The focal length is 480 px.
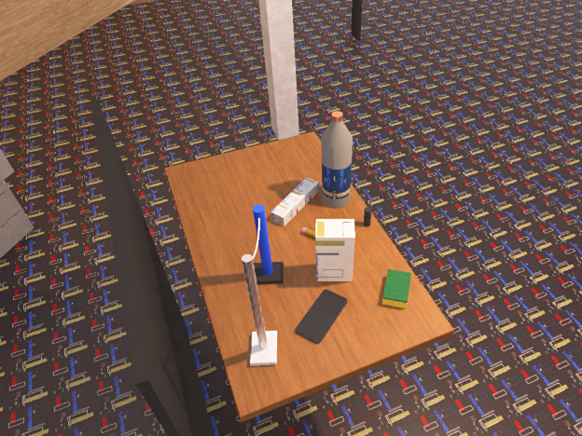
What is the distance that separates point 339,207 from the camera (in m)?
1.48

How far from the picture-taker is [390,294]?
120.3cm

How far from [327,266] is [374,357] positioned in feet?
0.85

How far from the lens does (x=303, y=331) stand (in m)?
1.17

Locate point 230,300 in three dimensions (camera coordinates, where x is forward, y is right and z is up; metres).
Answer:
(1.262, -0.154, -0.214)

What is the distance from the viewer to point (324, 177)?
1425 mm

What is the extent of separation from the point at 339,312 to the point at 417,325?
195 mm

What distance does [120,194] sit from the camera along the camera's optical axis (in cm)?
126.9

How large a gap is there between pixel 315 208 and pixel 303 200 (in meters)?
0.04

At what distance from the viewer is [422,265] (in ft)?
7.90

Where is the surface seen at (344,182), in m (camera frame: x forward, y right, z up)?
(1.415, 0.160, 0.107)

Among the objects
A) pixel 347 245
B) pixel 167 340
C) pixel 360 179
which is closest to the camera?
pixel 347 245

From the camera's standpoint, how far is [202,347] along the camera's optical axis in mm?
2163

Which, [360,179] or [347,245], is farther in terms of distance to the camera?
[360,179]

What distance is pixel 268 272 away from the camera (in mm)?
1287

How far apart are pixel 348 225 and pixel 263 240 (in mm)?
213

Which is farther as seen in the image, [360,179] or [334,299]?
[360,179]

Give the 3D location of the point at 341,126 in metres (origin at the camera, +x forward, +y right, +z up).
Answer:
(1.307, 0.140, 0.251)

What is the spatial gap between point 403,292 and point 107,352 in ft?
4.96

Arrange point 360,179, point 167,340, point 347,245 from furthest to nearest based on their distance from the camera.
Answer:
point 360,179
point 167,340
point 347,245

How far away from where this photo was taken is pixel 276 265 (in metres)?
1.31

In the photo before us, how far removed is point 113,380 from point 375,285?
1.36 meters
